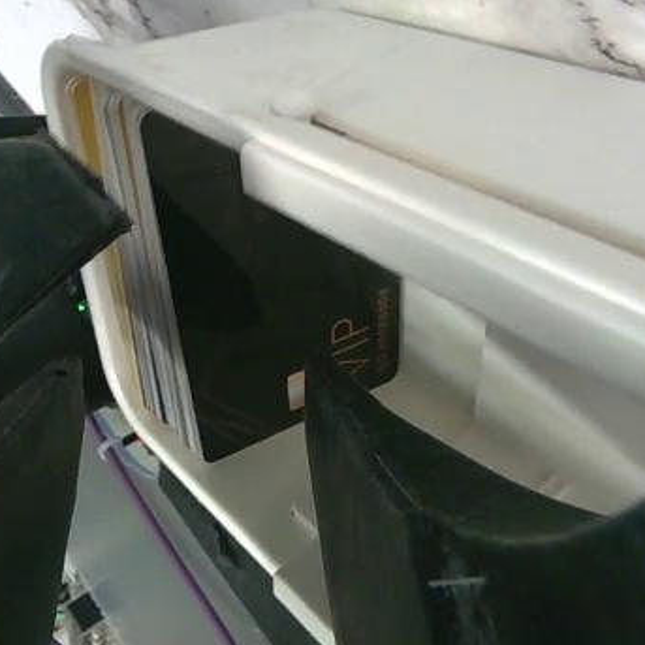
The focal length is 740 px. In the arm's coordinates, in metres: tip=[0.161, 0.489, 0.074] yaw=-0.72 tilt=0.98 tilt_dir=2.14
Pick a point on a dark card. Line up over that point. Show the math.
Dark card: pixel (271, 296)
Where the gripper would land: (256, 339)
Gap right in the picture ≈ -0.002 m
Gap up in the picture ≈ 0.008 m
Picture right, in the arm's axes = (cos(yaw), sin(yaw)) = (cos(-0.72), sin(-0.72)) = (0.752, -0.659)
Picture up, in the arm's axes = (-sin(yaw), cos(yaw)) = (0.659, 0.752)
Move = gap right × picture right + gap up × picture up = -0.002 × (0.752, -0.659) + 0.008 × (0.659, 0.752) = (0.004, 0.007) m
Goal = tip + move = (0.161, 0.489) + (0.004, 0.007) = (0.165, 0.496) m
Distance to move = √(0.004² + 0.007²) = 0.008 m
Lined up before moving (within 0.02 m)? 0.008 < 0.02, so yes
